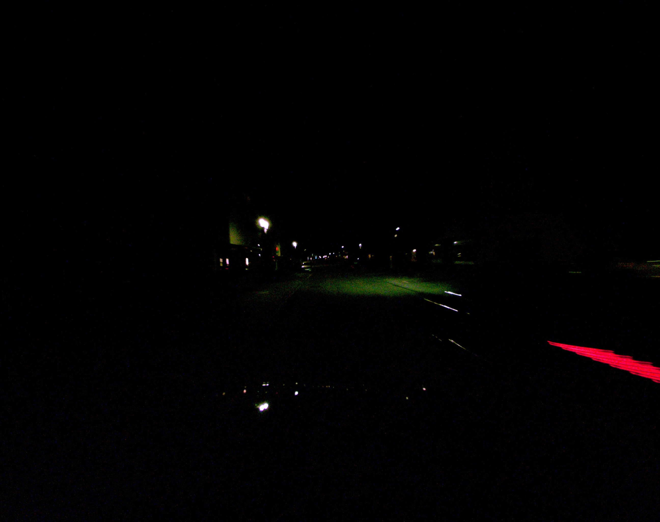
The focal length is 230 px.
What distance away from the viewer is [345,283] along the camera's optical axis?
16.7 meters

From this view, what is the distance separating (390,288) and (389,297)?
3.02 metres

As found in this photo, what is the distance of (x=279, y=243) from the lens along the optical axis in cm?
3647

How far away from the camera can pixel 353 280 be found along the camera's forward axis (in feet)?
60.1

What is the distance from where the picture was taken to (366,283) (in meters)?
15.9

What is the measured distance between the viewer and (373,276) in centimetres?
2129

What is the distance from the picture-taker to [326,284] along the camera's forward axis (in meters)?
16.0

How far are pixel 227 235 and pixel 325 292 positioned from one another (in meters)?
9.88

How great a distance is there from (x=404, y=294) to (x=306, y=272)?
913 inches

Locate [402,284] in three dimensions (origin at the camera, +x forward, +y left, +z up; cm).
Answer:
(1423, -437, -127)

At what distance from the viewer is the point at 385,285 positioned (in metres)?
14.7

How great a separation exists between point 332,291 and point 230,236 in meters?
9.82

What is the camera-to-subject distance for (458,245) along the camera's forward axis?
2159 cm

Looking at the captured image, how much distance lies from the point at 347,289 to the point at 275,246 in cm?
2248

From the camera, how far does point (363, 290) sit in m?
12.6

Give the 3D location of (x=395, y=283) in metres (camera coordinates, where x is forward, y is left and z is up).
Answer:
(15.25, -4.19, -1.27)

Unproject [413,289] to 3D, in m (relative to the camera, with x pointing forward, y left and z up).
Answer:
(11.86, -4.22, -1.34)
